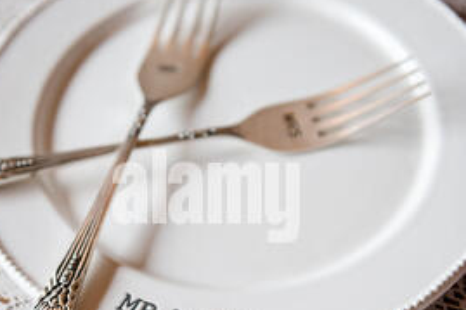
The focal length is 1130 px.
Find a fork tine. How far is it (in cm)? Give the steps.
Location: (371, 120)
Opposite edges: (321, 144), (430, 90)
Size in the image = √((430 − 321)² + (144 − 90)²) = 122 px
Actual size ≈ 4.6 cm
Distance = focal length × actual size ÷ size in the image = 1130 × 4.6 ÷ 122 = 42.6 cm
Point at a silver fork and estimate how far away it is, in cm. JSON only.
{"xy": [158, 87], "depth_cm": 45.0}
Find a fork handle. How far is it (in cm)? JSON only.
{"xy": [58, 297], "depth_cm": 38.2}
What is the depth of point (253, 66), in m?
0.461
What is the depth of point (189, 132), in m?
0.434
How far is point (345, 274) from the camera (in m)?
0.391
